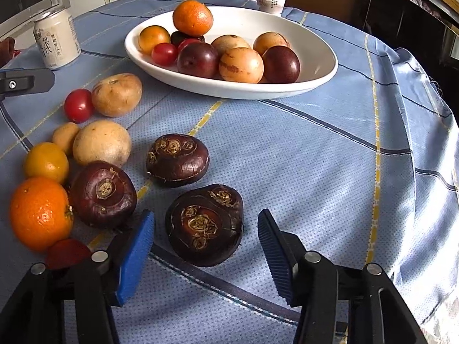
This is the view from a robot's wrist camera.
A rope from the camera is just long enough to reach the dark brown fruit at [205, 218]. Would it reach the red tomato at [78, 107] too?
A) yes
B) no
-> B)
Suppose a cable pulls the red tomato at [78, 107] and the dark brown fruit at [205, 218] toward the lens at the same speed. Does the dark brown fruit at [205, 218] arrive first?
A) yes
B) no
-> A)
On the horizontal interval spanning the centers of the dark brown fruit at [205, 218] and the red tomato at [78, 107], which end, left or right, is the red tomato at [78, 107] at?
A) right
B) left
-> B)
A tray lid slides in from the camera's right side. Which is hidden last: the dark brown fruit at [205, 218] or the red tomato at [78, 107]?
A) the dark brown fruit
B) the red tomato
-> B)
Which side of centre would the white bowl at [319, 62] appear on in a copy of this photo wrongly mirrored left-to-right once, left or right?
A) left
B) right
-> A)
